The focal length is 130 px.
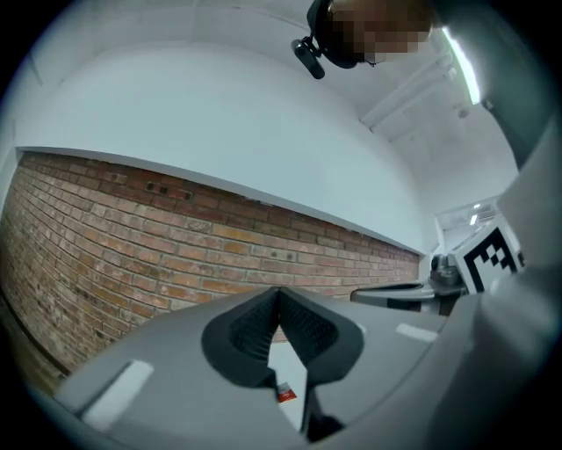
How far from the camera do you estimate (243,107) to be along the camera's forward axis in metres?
0.54

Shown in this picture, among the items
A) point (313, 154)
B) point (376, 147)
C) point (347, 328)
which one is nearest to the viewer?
point (347, 328)

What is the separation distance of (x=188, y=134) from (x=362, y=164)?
1.10m

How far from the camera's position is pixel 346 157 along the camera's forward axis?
790mm

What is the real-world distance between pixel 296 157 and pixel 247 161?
24.5 cm

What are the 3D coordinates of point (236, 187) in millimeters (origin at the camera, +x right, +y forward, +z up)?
(-168, 488, 140)

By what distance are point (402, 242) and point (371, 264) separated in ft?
1.47

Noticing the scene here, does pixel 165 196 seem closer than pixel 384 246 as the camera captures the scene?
Yes

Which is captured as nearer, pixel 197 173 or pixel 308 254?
pixel 197 173

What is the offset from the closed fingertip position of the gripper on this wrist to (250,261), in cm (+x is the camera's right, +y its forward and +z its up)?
(-13.5, 44.3, -11.0)

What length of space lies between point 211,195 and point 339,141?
35.33 inches

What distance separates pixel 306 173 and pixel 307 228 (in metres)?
0.29

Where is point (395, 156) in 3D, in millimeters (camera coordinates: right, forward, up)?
(1747, 1496, 1029)

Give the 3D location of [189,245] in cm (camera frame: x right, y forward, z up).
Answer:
(-36.2, 46.5, -8.7)

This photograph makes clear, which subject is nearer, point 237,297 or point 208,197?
point 237,297

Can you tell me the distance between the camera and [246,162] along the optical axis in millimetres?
485

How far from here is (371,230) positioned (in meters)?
0.74

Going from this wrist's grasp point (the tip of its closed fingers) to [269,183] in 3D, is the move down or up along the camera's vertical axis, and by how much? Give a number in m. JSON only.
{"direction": "up", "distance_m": 0.214}

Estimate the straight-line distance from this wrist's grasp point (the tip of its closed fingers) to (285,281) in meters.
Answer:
0.54

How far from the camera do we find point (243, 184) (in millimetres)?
465

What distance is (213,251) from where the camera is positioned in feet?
1.64

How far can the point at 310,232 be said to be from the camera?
2.332ft

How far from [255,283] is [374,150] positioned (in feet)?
5.18

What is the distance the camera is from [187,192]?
498 mm

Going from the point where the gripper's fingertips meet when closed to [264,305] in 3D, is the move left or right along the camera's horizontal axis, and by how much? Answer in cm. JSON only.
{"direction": "left", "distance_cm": 1.9}

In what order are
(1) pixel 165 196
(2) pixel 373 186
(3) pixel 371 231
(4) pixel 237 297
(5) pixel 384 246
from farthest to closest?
1. (5) pixel 384 246
2. (2) pixel 373 186
3. (3) pixel 371 231
4. (1) pixel 165 196
5. (4) pixel 237 297

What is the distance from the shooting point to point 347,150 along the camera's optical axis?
821 mm
